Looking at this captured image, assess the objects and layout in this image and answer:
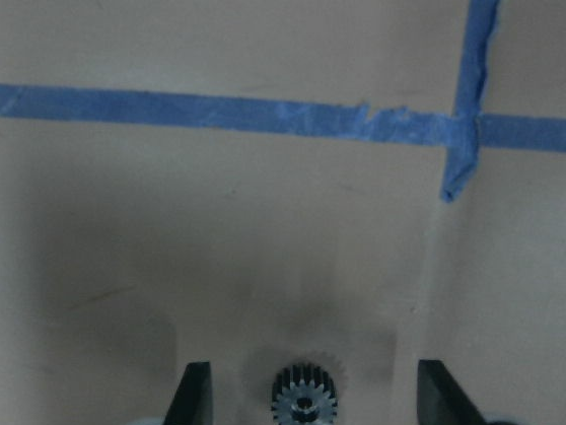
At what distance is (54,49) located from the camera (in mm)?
140

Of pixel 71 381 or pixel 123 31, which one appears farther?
pixel 71 381

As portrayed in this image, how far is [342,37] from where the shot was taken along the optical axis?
0.137 m

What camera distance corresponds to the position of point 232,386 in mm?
164

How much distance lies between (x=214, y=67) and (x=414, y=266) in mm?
88

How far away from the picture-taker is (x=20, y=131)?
0.478 ft

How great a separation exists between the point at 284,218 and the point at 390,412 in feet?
0.258

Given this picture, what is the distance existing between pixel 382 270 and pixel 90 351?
104 millimetres

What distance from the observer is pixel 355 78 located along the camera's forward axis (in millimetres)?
140

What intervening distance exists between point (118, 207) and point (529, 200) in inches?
5.12

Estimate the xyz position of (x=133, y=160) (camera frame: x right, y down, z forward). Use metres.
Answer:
(-0.047, -0.016, 0.147)

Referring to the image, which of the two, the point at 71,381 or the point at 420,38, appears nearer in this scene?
the point at 420,38

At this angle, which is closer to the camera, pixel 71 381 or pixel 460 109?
pixel 460 109

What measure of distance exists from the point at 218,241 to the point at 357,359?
62 millimetres

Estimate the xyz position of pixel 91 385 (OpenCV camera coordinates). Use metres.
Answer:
(-0.068, 0.061, 0.165)

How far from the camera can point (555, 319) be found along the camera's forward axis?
0.155 metres

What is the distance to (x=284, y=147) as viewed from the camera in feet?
0.475

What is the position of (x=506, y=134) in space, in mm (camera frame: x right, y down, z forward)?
(68, -24, 142)

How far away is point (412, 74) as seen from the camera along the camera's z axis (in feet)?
0.457

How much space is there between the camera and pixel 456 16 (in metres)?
0.135

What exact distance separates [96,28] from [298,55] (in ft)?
0.198
